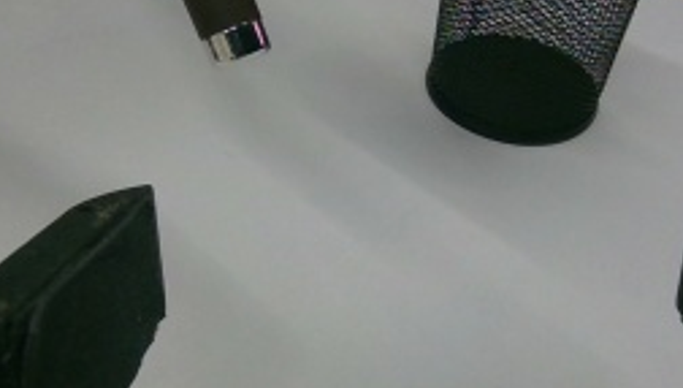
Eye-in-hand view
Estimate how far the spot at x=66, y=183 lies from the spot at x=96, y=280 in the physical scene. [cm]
They're about 18 centimeters apart.
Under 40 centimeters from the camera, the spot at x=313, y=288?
yes
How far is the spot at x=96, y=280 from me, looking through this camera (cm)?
Somewhere near 7 centimeters.
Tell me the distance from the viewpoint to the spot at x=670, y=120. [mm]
Around 272 millimeters.
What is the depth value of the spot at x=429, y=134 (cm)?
It's roughly 26 centimeters from the lens.
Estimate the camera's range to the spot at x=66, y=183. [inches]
Approximately 9 inches.
